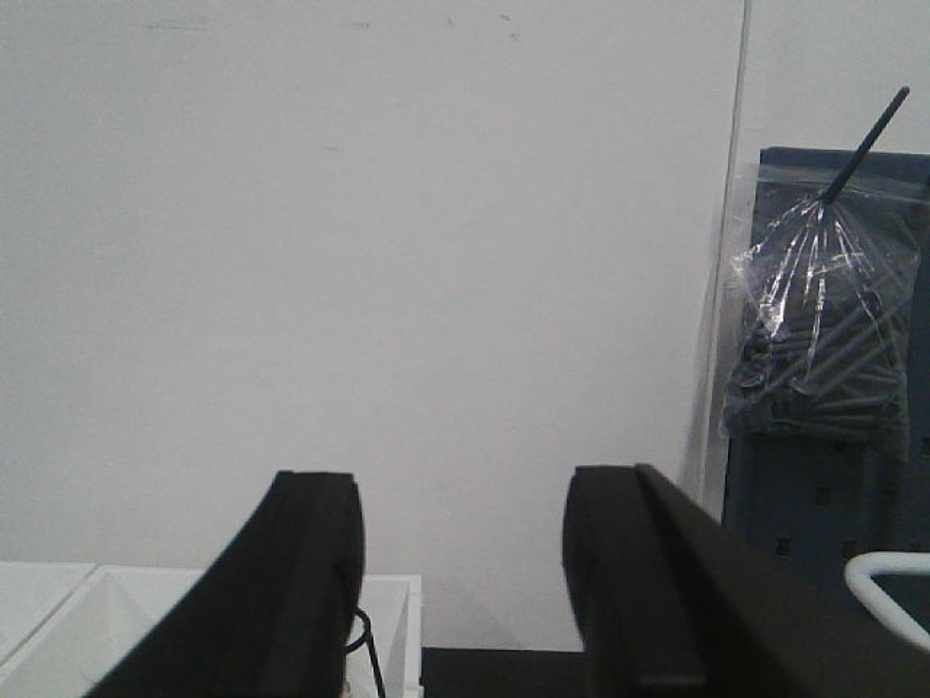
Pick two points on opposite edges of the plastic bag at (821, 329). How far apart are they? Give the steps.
Real size ~ 22.5 cm
Opposite edges: (812, 435), (833, 200)
Apparent size = sqrt((833 - 812)**2 + (435 - 200)**2) = 236 px
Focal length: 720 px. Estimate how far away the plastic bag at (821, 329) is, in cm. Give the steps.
Depth = focal length * real size / apparent size = 720 * 22.5 / 236 = 68.6 cm
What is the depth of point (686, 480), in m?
0.773
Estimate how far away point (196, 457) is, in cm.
75.6
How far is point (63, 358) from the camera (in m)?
0.740
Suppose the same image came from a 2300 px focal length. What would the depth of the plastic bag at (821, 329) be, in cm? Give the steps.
Depth = focal length * real size / apparent size = 2300 * 22.5 / 236 = 219.3 cm
